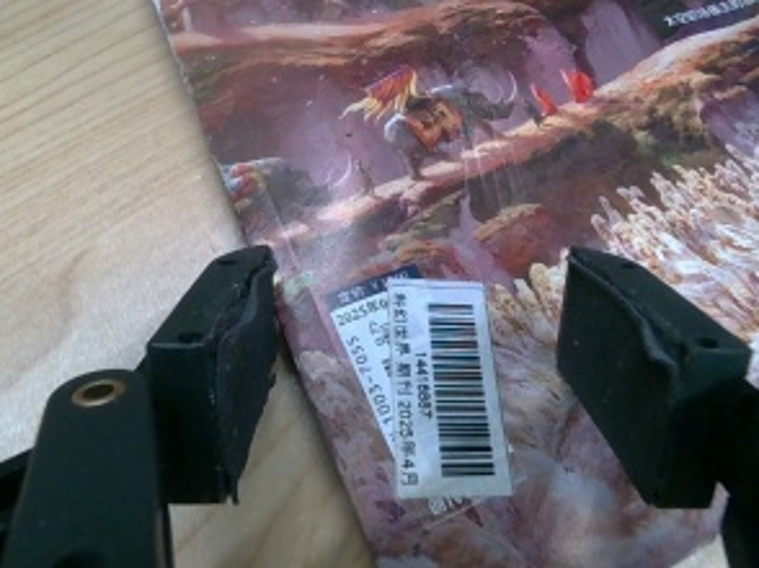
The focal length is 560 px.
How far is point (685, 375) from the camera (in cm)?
6.6
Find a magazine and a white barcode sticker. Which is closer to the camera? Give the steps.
Magazine: at (478, 109), depth ≈ 12.7 cm
White barcode sticker: at (450, 432), depth ≈ 9.0 cm
Depths: 9.0 < 12.7
Closer to the camera: white barcode sticker
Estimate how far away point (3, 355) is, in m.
0.104
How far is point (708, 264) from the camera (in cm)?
11.1
